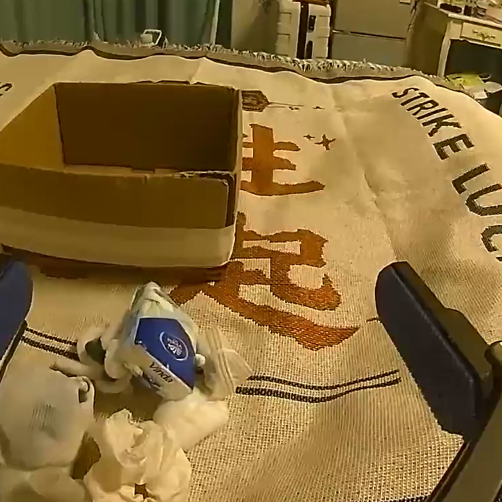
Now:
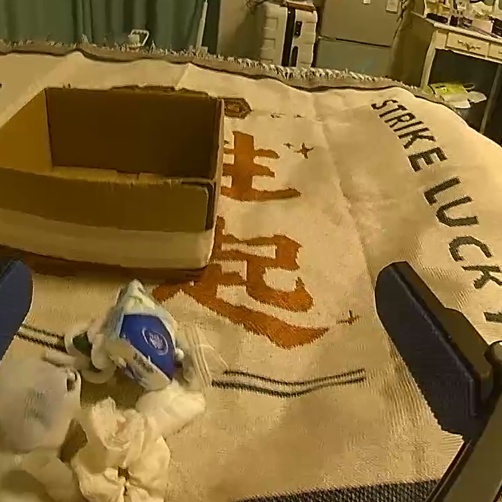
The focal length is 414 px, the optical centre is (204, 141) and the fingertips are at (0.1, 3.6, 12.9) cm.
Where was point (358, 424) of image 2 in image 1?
[394, 431]
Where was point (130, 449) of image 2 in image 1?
[148, 465]
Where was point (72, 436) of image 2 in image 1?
[85, 451]
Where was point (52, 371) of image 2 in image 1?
[63, 381]
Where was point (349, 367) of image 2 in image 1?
[382, 368]
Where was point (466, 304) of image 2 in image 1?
out of view
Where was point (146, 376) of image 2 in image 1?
[164, 385]
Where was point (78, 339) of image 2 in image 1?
[91, 345]
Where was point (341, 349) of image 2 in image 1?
[373, 349]
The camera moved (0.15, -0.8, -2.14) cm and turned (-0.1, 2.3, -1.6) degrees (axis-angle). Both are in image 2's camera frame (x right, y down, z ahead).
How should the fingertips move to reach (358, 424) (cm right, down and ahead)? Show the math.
In image 1: (394, 431)
Lens distortion: too large to triangulate
Estimated depth ≈ 21.8 cm
Right of the camera ≈ 10.5 cm
Down from the camera ≈ 19.3 cm
From the fingertips = (right, down, depth) - fingertips = (10.5, 19.3, 21.8) - (0.1, 3.6, 12.9) = (10.4, 15.7, 8.9) cm
Is that point where the fingertips would close? no
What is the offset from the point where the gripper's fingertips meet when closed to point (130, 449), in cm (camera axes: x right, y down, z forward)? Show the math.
In image 1: (148, 465)
Lens distortion: too large to triangulate
Estimated depth ≈ 19.1 cm
Right of the camera ≈ -4.4 cm
Down from the camera ≈ 18.2 cm
From the fingertips = (right, down, depth) - fingertips = (-4.4, 18.2, 19.1) - (0.1, 3.6, 12.9) = (-4.5, 14.6, 6.2) cm
Is that point where the fingertips would close? no
